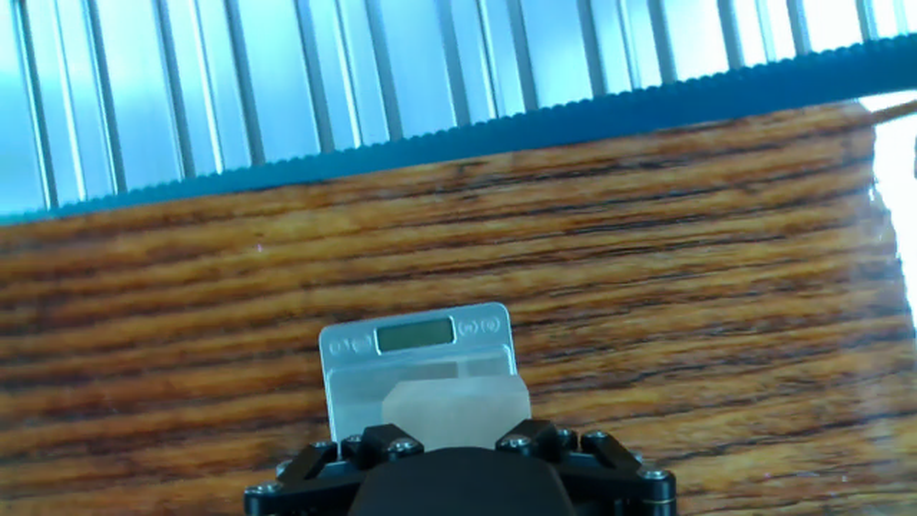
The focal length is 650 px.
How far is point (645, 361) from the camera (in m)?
0.37
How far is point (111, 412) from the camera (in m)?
0.37
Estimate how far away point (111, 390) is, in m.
0.37
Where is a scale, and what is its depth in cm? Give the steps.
Position in the image: (437, 344)
Endpoints: (325, 384), (514, 356)
Size in pixels = sqrt((514 - 325)^2 + (384 - 356)^2) = 191 px
Real size ≈ 10.5 cm
Distance from the camera = focal length * real size / size in pixels = 650 * 10.5 / 191 = 35.7 cm
